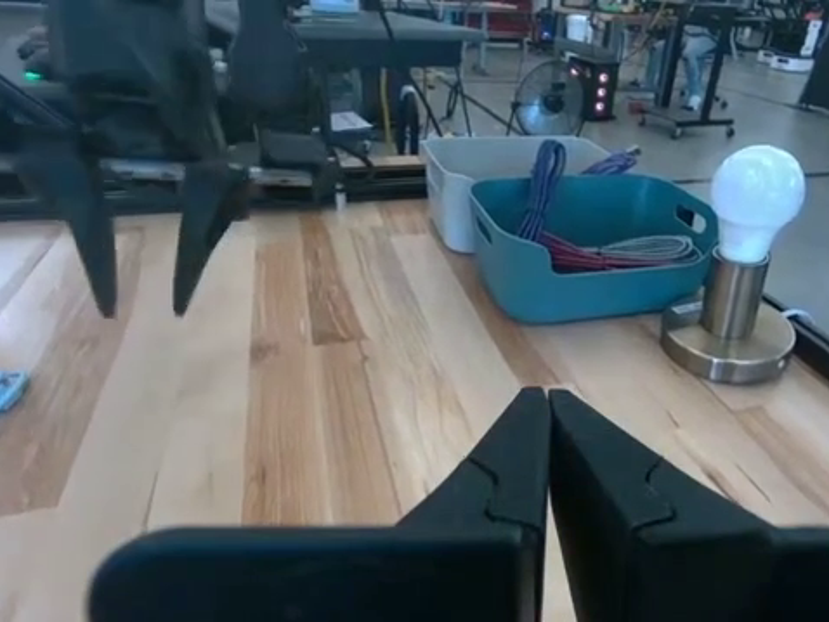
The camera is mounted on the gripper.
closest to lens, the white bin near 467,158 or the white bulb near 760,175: white bulb
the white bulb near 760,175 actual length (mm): 76
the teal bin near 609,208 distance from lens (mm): 555
